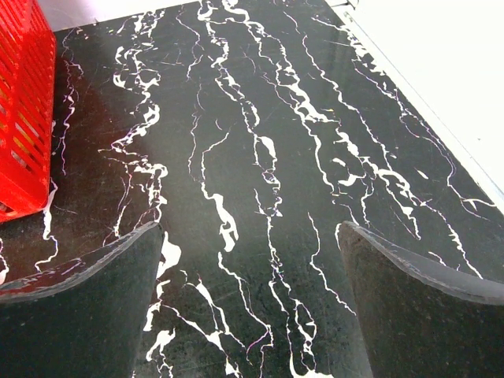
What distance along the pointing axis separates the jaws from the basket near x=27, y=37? 220 millimeters
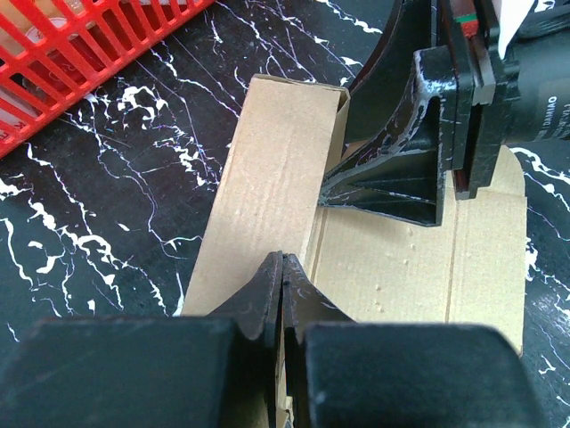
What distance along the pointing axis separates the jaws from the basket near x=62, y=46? 162 millimeters
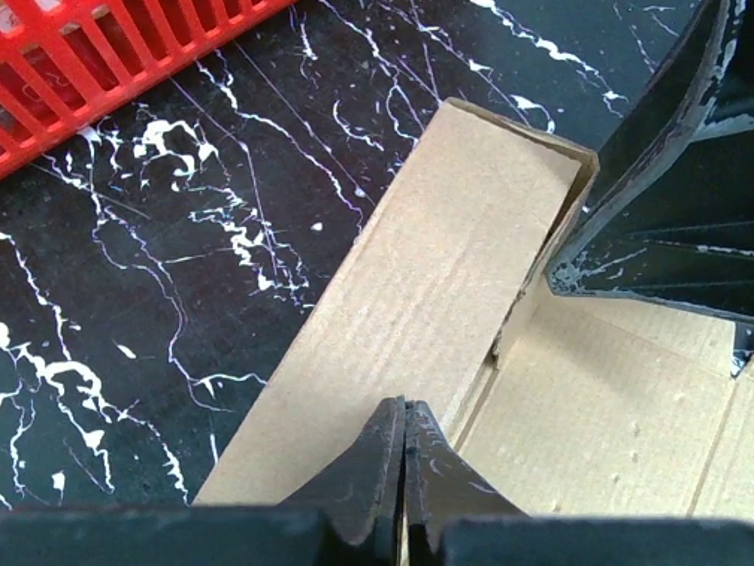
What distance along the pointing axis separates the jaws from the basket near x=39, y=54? 175 millimeters
